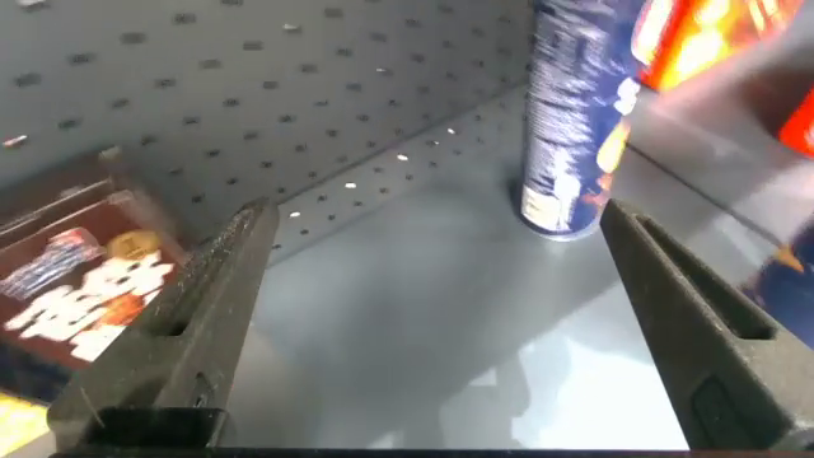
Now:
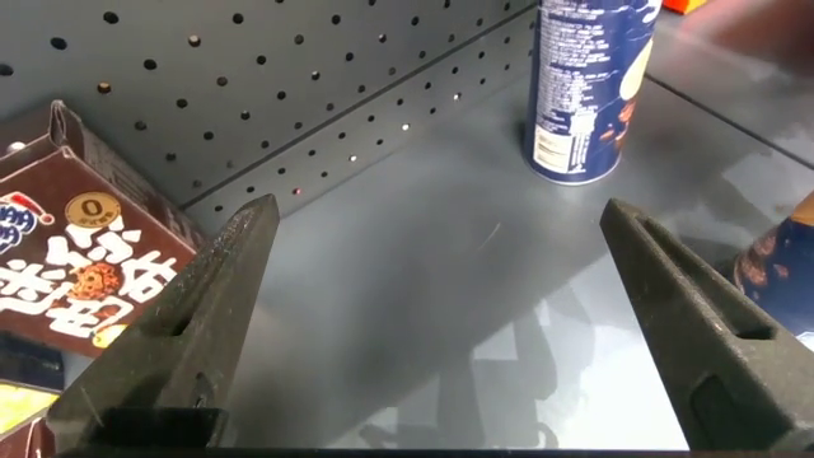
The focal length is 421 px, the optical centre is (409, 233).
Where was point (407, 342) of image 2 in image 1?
[402, 379]
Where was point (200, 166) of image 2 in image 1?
[221, 207]
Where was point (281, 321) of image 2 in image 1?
[285, 354]
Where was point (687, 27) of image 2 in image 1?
[663, 104]
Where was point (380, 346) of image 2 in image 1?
[377, 382]
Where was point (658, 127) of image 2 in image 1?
[635, 192]
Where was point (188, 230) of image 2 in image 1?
hidden
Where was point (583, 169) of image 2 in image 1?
[567, 228]
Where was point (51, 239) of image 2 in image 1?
[91, 272]
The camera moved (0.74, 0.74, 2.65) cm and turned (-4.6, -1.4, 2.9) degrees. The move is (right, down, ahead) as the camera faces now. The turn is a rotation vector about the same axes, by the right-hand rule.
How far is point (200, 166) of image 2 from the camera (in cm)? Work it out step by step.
Same point in image 1: (221, 207)
Lens distortion: small
Corrected for the turn = (221, 207) rotated by (4.6, 1.4, -2.9) degrees = (230, 183)
Parallax in x = 230 - 200 = 30 px
Pixels from centre = 230 - 409 = -179 px
Depth = (focal length * move right - pixels from centre * move ahead) / parallax = (421 * 0.74 - (-179) * 2.65) / 30 = (311.54 - (-474.35)) / 30 = 785.89 / 30 = 26.2 cm
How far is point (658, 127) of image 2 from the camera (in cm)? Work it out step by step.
Same point in image 1: (635, 192)
Lens distortion: small
Corrected for the turn = (635, 192) rotated by (4.6, 1.4, -2.9) degrees = (648, 145)
Parallax in y = 145 - 127 = 18 px
Pixels from centre = 145 - 233 = -88 px
Depth = (focal length * move down - pixels from centre * move ahead) / parallax = (421 * 0.74 - (-88) * 2.65) / 18 = (311.54 - (-233.2)) / 18 = 544.74 / 18 = 30.3 cm
